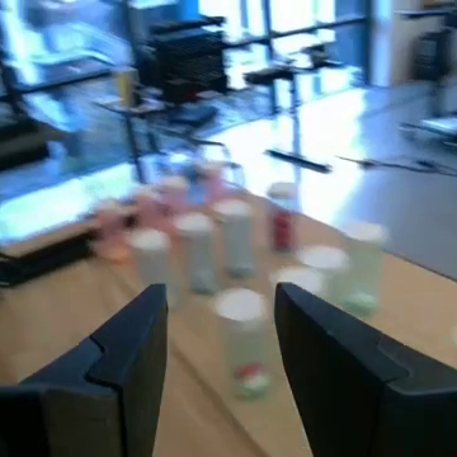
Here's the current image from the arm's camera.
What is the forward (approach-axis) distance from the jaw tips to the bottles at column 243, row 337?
about 8.8 cm
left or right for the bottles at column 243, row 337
right
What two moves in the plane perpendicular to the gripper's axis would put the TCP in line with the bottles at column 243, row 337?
1.8 cm right / 7.4 cm down
